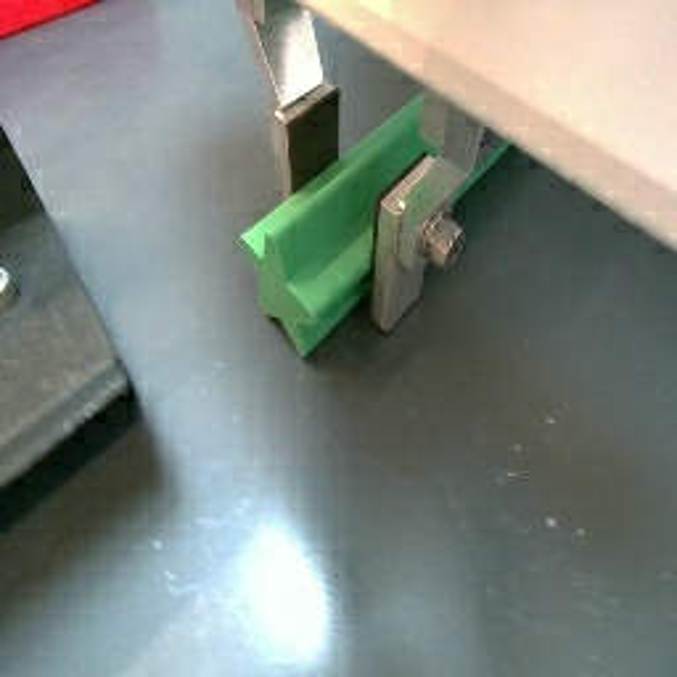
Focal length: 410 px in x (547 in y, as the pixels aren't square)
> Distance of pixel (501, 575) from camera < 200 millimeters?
Yes.
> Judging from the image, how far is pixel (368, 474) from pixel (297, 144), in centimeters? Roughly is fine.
About 8 centimeters.
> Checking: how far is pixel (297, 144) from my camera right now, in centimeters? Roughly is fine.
About 13 centimeters.
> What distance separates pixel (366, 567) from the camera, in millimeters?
About 107 millimeters.
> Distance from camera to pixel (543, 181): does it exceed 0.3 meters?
No.
